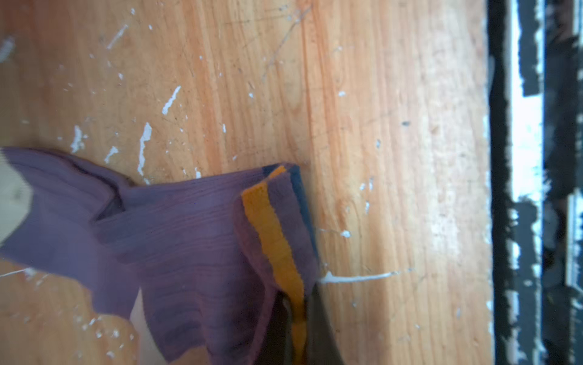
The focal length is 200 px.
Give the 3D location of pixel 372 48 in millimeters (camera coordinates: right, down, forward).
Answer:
(32, -49, 85)

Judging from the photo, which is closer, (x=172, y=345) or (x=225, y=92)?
(x=225, y=92)

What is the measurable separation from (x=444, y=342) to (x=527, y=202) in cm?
6.6

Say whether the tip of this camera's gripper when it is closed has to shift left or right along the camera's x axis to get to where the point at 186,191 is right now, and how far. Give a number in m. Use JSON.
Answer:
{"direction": "left", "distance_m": 0.061}

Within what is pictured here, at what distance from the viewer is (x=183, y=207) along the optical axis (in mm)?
115

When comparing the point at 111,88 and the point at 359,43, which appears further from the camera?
the point at 111,88

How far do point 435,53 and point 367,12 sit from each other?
0.102ft

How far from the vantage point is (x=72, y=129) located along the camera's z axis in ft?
0.470

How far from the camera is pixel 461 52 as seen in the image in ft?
0.251

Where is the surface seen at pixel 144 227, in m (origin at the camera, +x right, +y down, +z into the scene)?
(-0.090, 0.028, 0.121)

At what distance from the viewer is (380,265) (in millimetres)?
96

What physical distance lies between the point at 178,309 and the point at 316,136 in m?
0.127

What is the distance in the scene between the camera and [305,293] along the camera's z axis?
78 mm

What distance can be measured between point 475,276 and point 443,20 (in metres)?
0.096

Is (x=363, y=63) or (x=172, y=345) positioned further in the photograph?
(x=172, y=345)

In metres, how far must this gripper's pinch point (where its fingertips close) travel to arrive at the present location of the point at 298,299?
0.019

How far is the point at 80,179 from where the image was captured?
13.6 cm

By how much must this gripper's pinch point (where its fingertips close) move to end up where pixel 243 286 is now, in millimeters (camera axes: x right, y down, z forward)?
(-27, 3, 12)

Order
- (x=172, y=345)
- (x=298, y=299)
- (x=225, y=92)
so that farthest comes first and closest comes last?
(x=172, y=345)
(x=225, y=92)
(x=298, y=299)

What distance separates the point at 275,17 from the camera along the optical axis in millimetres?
94

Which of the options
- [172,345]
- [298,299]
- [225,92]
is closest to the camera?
[298,299]

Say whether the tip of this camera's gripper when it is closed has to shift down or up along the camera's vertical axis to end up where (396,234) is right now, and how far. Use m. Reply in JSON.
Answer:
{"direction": "up", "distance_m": 0.026}

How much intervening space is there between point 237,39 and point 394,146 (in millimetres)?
88

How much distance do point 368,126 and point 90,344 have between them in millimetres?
268

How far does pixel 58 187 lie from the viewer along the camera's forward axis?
0.141 m

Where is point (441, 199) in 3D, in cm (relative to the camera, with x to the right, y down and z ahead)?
(6.1, 0.9, 8.5)

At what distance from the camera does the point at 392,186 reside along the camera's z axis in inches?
3.53
